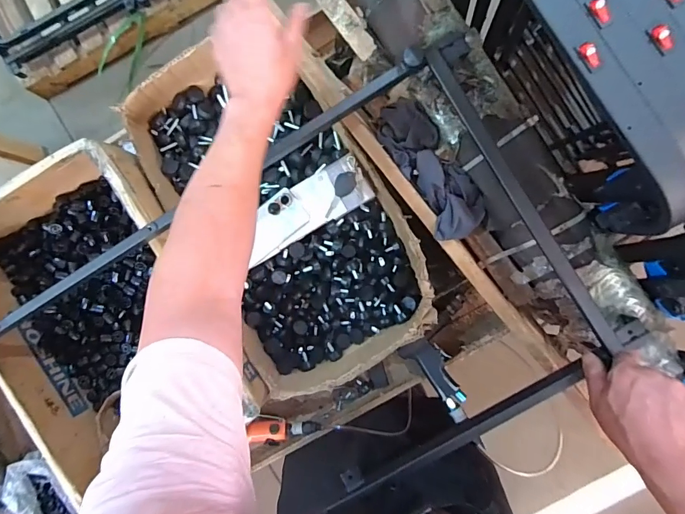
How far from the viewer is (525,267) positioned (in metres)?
0.614

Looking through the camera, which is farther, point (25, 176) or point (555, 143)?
point (555, 143)

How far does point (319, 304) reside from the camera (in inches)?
29.86

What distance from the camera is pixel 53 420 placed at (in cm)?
66.1

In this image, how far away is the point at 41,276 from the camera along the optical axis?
0.732 metres

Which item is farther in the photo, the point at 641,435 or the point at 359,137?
the point at 359,137

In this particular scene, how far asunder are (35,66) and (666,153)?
1750 mm

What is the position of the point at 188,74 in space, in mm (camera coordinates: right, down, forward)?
(-269, -317, 690)

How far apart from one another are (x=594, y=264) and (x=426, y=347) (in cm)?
32.4

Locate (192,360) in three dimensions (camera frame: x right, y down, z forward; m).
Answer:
(-0.119, 0.082, 0.312)

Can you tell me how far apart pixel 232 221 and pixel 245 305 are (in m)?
0.331

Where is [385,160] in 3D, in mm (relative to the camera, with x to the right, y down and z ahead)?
(62, -144, 609)

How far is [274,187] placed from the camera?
750 millimetres

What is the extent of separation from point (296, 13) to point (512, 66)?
1132 mm

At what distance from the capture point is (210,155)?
17.56 inches

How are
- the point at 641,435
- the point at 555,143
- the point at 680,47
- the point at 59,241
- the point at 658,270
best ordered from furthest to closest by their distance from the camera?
the point at 555,143, the point at 59,241, the point at 658,270, the point at 641,435, the point at 680,47

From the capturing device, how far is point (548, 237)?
55.5cm

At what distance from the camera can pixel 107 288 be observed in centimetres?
74.7

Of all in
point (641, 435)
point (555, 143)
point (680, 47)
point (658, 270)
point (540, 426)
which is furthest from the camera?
point (555, 143)

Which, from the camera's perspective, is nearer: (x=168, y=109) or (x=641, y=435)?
(x=641, y=435)

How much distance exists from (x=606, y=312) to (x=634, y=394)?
0.154 meters

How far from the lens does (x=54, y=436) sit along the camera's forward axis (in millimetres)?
653

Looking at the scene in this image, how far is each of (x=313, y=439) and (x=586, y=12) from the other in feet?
2.523
